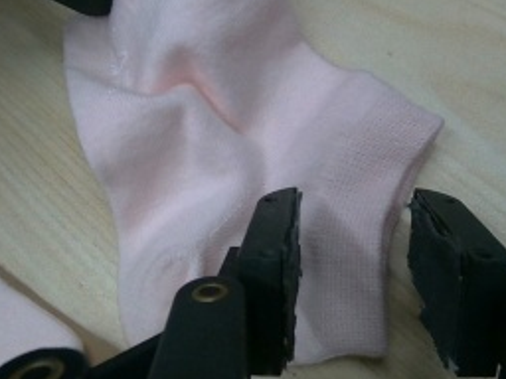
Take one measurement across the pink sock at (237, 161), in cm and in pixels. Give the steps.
Actual size ≈ 9.1 cm
Edge pixels: (91, 161), (420, 161)
Apparent size = 420 - 91 = 329 px
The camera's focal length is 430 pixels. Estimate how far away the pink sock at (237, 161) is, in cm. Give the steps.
Distance from the camera = focal length · actual size / apparent size = 430 · 9.1 / 329 = 11.9 cm
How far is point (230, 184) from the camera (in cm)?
10.9
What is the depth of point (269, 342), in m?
0.072
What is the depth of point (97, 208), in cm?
12.8
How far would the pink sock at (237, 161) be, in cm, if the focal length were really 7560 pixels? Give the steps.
Distance from the camera = focal length · actual size / apparent size = 7560 · 9.1 / 329 = 209.1 cm
